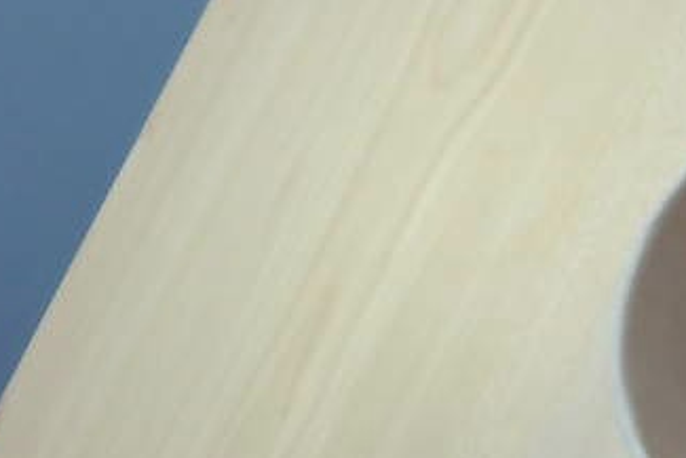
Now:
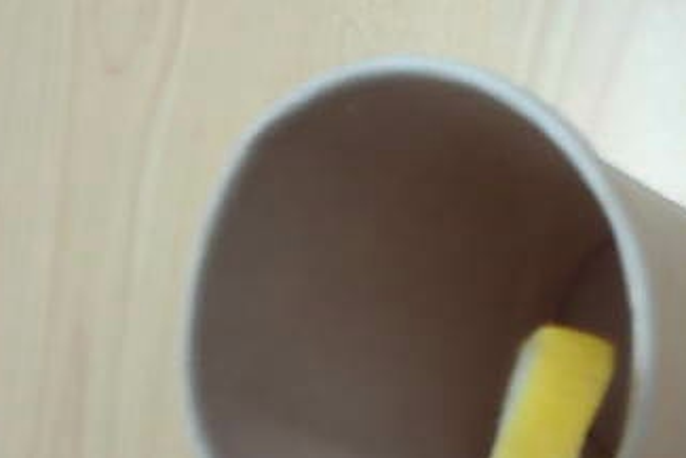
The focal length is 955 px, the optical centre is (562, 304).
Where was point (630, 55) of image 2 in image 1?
out of view
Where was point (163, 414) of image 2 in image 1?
[385, 372]
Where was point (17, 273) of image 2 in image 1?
[300, 225]
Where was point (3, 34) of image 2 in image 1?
[355, 35]
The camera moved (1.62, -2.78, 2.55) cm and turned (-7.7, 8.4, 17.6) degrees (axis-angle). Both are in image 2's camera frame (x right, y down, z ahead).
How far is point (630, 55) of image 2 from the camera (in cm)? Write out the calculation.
Same point in image 1: out of view, so can't triangulate
Estimated depth ≈ 20.9 cm
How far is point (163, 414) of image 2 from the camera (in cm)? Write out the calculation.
Same point in image 1: (385, 372)
Lens distortion: small
With the camera's turn undone = (385, 372) rotated by (7.7, -8.4, -17.6) degrees = (249, 319)
Disparity in y = 319 - 414 = -95 px
Pixels from centre = 319 - 304 = 15 px
Depth = (focal length · move down - pixels from centre · move ahead) / disparity = (955 · (-2.78) - 15 · 2.55) / (-95) = (-2654.9 - 38.25) / (-95) = -2693.15 / (-95) = 28.3 cm
